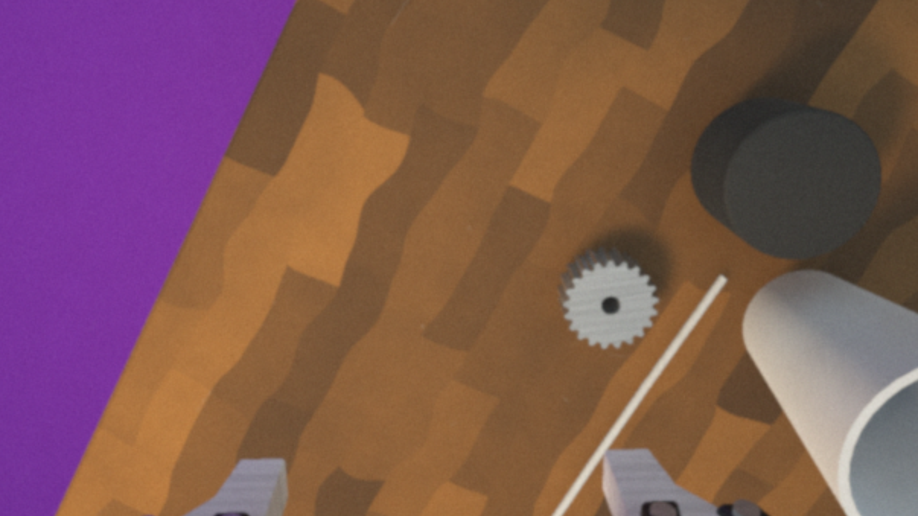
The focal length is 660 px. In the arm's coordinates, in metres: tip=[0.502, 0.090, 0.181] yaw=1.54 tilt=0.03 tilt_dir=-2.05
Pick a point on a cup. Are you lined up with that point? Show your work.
Cup: pixel (911, 440)
Spot straight below the gripper: (449, 259)
Gap right in the image ≈ 0.158 m
Gap up in the image ≈ -0.050 m
Image right, in the arm's axes = (cos(yaw), sin(yaw)) = (cos(1.54), sin(1.54)) = (0.031, 1.000)
Image up, in the arm's axes = (-sin(yaw), cos(yaw)) = (-1.000, 0.031)
Move = gap right * image right + gap up * image up = 0.158 * (0.031, 1.000) + (-0.050) * (-1.000, 0.031) = (0.055, 0.156) m
New position = tip + move = (0.502, 0.090) + (0.055, 0.156) = (0.557, 0.246) m
Length of the move = sqrt(0.055^2 + 0.156^2) = 0.165 m
Lined up (within 0.02 m)? 0.165 >= 0.02, so no
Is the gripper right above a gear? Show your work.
Gear: pixel (599, 283)
Spot straight below the gripper: (449, 259)
Gap right in the image ≈ 0.056 m
Gap up in the image ≈ -0.004 m
Image right, in the arm's axes = (cos(yaw), sin(yaw)) = (cos(1.54), sin(1.54)) = (0.031, 1.000)
Image up, in the arm's axes = (-sin(yaw), cos(yaw)) = (-1.000, 0.031)
Move = gap right * image right + gap up * image up = 0.056 * (0.031, 1.000) + (-0.004) * (-1.000, 0.031) = (0.006, 0.056) m
New position = tip + move = (0.502, 0.090) + (0.006, 0.056) = (0.508, 0.146) m
Length of the move = sqrt(0.006^2 + 0.056^2) = 0.056 m
Lined up (within 0.02 m)? 0.056 >= 0.02, so no
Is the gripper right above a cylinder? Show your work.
Cylinder: pixel (786, 175)
Spot straight below the gripper: (449, 259)
Gap right in the image ≈ 0.114 m
Gap up in the image ≈ 0.041 m
Image right, in the arm's axes = (cos(yaw), sin(yaw)) = (cos(1.54), sin(1.54)) = (0.031, 1.000)
Image up, in the arm's axes = (-sin(yaw), cos(yaw)) = (-1.000, 0.031)
Move = gap right * image right + gap up * image up = 0.114 * (0.031, 1.000) + 0.041 * (-1.000, 0.031) = (-0.037, 0.115) m
New position = tip + move = (0.502, 0.090) + (-0.037, 0.115) = (0.465, 0.205) m
Length of the move = sqrt((-0.037)^2 + 0.115^2) = 0.121 m
Lined up (within 0.02 m)? 0.121 >= 0.02, so no
